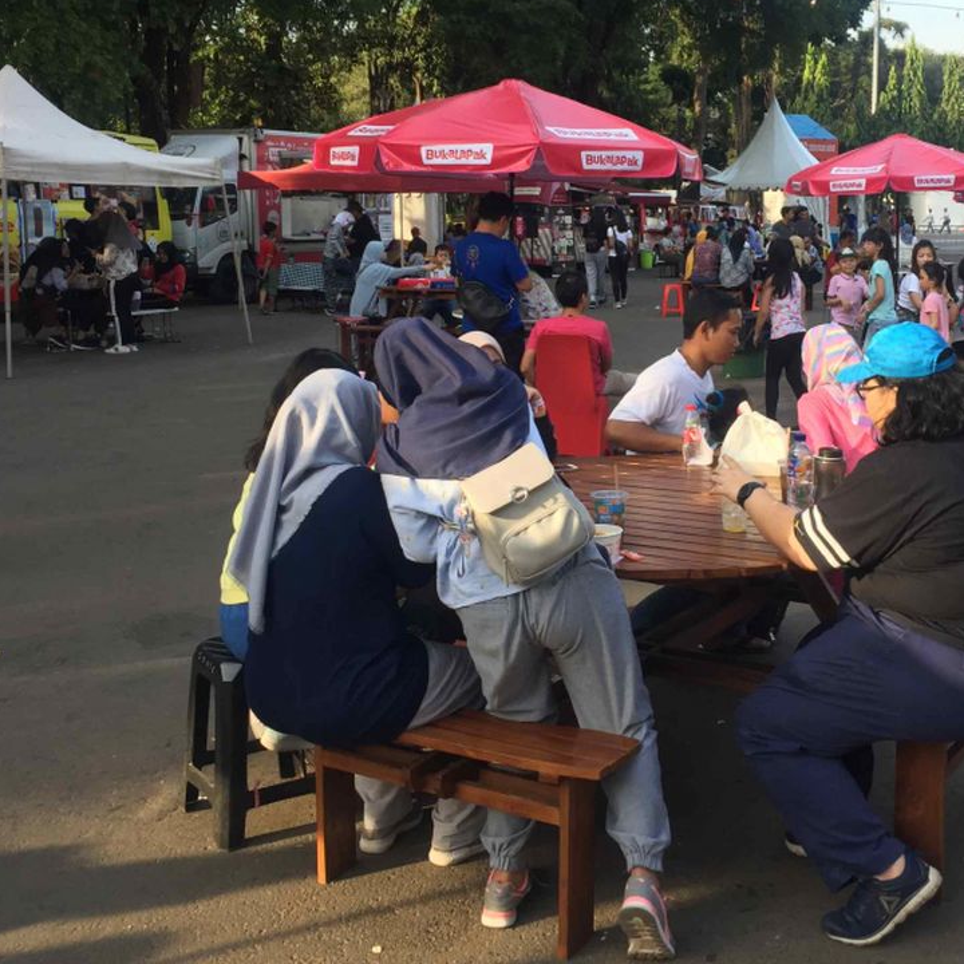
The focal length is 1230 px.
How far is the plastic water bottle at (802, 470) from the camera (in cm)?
399.6
